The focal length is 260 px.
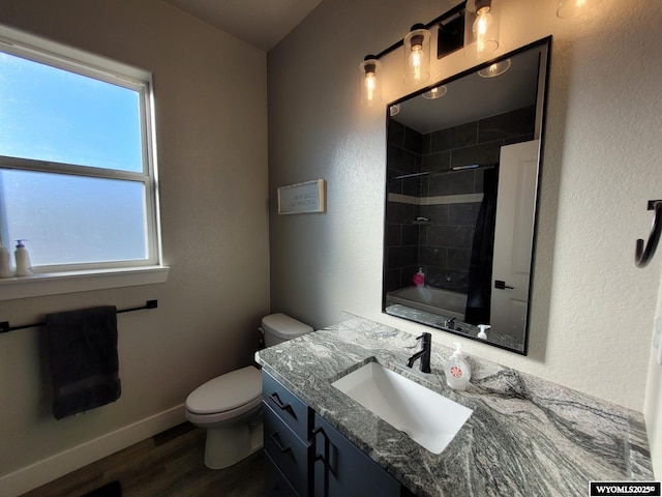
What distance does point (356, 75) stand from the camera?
4.59 feet

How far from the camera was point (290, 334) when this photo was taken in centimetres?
170

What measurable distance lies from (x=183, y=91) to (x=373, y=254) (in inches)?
63.2

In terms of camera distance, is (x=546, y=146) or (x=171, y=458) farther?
(x=171, y=458)

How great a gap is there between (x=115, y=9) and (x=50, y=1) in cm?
27

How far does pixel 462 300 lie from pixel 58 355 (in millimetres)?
2005

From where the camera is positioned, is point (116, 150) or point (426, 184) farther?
point (116, 150)

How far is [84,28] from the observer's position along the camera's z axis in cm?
136

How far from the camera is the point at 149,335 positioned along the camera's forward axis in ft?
5.46

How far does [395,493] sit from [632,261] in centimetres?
88

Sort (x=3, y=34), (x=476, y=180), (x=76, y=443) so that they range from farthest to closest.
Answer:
1. (x=76, y=443)
2. (x=3, y=34)
3. (x=476, y=180)

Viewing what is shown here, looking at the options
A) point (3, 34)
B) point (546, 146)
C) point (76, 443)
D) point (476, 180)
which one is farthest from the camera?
point (76, 443)

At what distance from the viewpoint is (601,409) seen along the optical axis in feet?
2.48

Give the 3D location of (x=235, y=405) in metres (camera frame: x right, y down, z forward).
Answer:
(-0.53, 0.87, 1.44)

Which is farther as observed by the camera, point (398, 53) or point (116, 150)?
point (116, 150)

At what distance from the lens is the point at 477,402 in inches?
33.2

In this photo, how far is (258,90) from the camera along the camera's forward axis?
2018 mm

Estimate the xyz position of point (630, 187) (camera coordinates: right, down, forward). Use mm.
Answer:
(826, -167, 719)

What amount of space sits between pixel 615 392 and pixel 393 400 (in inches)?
26.8

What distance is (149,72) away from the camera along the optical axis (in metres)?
1.56

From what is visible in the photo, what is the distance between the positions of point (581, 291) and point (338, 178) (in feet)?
3.83

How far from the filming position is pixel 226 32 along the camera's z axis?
5.94 feet

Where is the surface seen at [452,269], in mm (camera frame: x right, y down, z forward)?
(536, 93, 1148)
